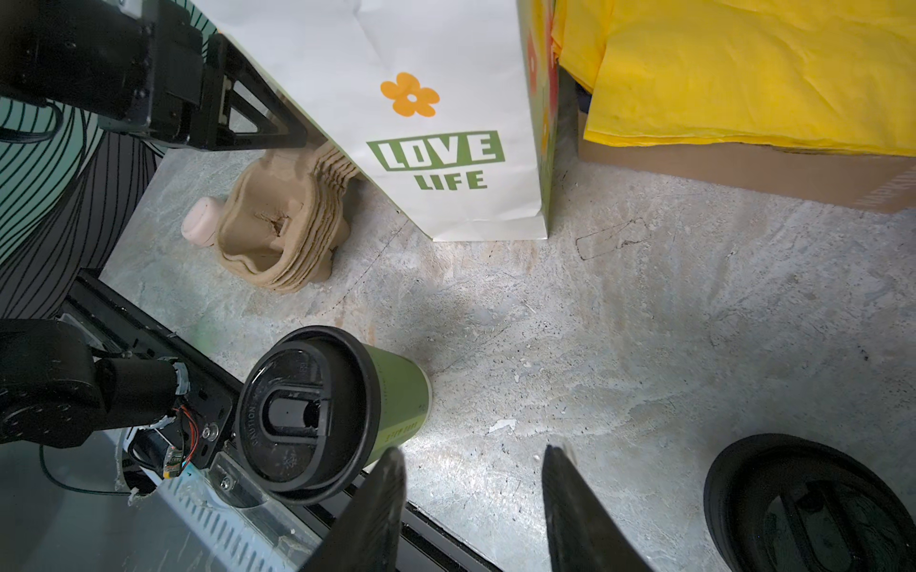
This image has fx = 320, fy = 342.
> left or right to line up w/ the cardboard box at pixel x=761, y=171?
right
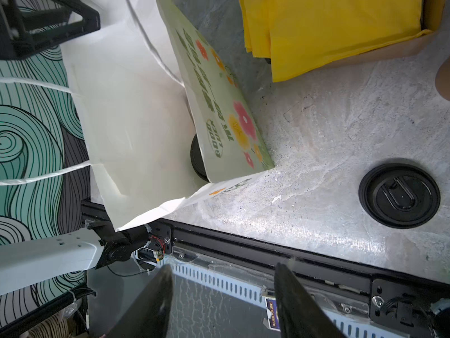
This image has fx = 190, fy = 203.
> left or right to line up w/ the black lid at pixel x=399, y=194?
right
